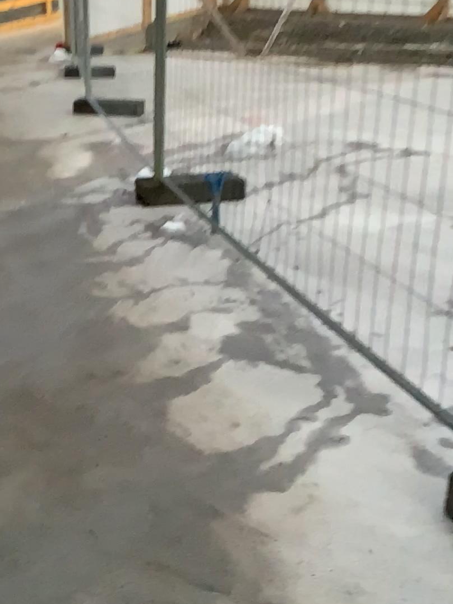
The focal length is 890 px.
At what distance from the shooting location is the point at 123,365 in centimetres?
337

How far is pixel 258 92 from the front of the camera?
3922 mm

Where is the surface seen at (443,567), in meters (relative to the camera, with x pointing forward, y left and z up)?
(2.36, -0.54, -0.66)

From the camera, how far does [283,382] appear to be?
130 inches

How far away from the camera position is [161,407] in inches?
122

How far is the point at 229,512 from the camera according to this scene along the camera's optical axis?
99.7 inches

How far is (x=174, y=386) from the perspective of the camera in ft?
10.6

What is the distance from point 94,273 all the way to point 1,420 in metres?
1.41

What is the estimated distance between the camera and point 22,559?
7.54 ft

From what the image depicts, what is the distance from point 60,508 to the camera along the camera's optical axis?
98.9 inches

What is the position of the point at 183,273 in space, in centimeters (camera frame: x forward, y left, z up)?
(427, 21, 14)

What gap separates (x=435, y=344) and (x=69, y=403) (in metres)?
1.44

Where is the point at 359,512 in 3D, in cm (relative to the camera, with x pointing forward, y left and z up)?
(255, -36, -58)

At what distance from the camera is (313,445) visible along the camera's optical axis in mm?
2895
